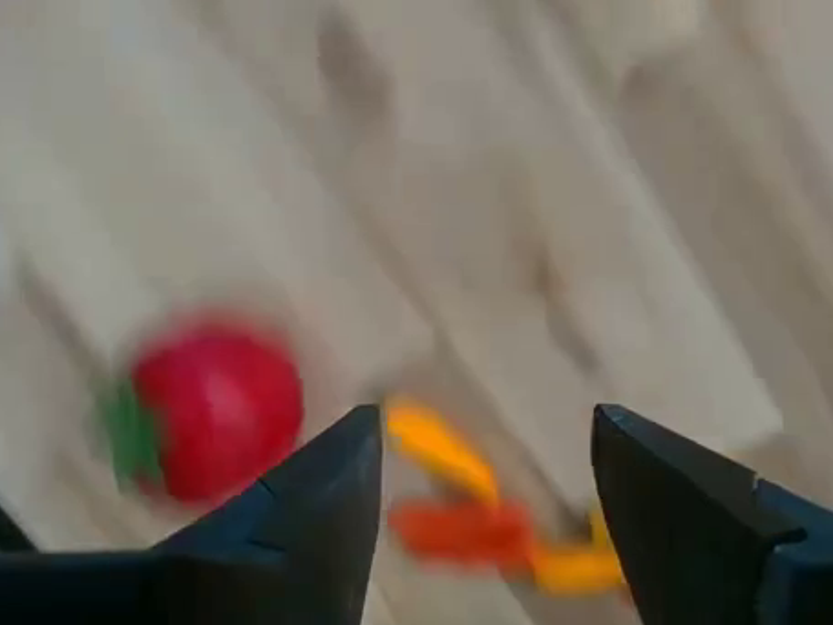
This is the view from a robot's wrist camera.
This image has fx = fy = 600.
How far is the loose peppers at <475, 510> from the end effector fingertips in centimetres? Use a full sentence.
The straight-line distance between the gripper tips and the loose peppers at <475, 510> is 14.2 cm.
Along the gripper's pointing direction, would the red fruit at <212, 410> lie beyond a 3 cm advance? Answer yes or no.
yes
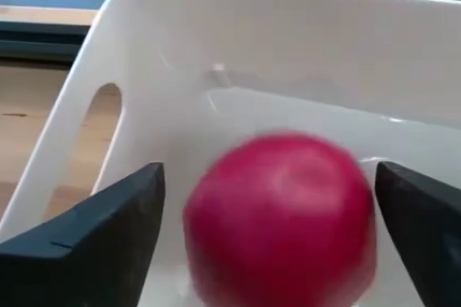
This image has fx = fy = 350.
How far is the round red fruit from the end effector fingertips in centimetres? Use a full sentence.
The straight-line distance between the gripper tips and the round red fruit is 1.7 cm.
